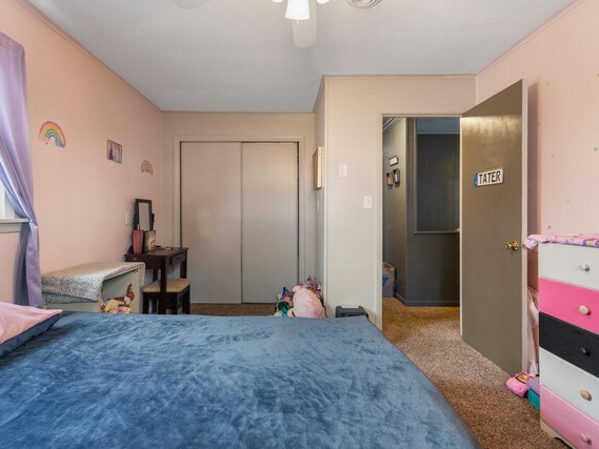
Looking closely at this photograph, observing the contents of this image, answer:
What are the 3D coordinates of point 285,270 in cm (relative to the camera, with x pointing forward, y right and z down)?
(358, -18, 58)

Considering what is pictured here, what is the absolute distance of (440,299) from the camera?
3.66 metres

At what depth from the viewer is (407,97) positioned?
2.60 m

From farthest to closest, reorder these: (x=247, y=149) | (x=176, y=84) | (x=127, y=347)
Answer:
(x=247, y=149) > (x=176, y=84) > (x=127, y=347)

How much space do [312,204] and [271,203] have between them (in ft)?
1.67

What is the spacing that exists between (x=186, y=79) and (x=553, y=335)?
3.16m

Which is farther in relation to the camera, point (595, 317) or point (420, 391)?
point (595, 317)

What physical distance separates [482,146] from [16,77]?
10.0ft

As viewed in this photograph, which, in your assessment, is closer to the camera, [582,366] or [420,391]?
[420,391]

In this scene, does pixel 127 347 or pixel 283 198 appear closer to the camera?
pixel 127 347

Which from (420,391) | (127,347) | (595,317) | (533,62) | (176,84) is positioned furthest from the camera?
(176,84)

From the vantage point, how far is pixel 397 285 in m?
3.96

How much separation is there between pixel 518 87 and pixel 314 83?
1567 mm

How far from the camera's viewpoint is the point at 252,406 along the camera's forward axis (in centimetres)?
76

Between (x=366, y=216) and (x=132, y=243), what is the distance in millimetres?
2225

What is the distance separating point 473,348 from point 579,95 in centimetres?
195

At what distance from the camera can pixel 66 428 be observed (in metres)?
0.66

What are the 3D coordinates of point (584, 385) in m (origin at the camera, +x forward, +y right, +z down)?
(1.33, 1.27, 0.72)

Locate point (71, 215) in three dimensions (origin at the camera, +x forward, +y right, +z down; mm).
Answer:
(1997, -1622, -68)

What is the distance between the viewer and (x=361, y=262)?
261cm

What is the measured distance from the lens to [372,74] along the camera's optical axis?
2.55 m

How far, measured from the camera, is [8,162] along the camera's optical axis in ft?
4.77

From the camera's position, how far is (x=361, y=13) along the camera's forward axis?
5.73 feet
